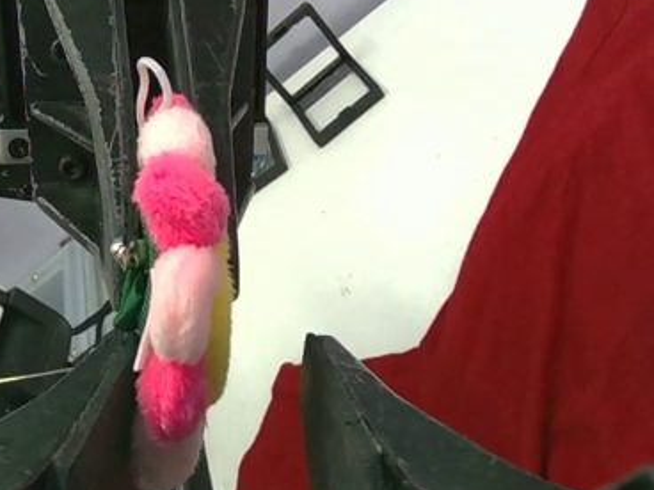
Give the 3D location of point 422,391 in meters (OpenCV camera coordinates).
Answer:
(0.053, 0.084, 0.451)

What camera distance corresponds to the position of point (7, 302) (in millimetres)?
502

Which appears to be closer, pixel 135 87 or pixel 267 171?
pixel 135 87

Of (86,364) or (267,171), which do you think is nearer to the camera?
(86,364)

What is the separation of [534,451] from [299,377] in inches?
6.79

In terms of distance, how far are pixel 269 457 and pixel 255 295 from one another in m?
0.146

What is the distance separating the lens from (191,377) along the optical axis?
110mm

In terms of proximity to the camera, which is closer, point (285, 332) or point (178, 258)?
point (178, 258)

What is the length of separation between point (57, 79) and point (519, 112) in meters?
0.411

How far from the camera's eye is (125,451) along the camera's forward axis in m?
0.115

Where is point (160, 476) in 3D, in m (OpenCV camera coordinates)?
(-0.026, 0.036, 0.118)

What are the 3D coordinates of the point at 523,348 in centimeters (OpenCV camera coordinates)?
(10.4, 5.6, 42.9)

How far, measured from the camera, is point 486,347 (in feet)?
1.454

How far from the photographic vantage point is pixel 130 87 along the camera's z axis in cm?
15.6

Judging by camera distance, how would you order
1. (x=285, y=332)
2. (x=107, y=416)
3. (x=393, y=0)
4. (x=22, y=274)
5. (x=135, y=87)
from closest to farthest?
(x=107, y=416) → (x=135, y=87) → (x=285, y=332) → (x=393, y=0) → (x=22, y=274)

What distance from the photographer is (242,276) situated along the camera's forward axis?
61.9 centimetres

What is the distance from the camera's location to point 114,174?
0.147 metres

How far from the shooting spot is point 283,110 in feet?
2.367

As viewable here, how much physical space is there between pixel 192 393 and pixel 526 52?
523 mm

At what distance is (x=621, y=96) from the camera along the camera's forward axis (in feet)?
1.607

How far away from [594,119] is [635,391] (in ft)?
0.581

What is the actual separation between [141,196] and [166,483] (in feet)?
0.150

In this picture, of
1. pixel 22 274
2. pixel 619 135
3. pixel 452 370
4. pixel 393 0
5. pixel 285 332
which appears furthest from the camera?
pixel 22 274
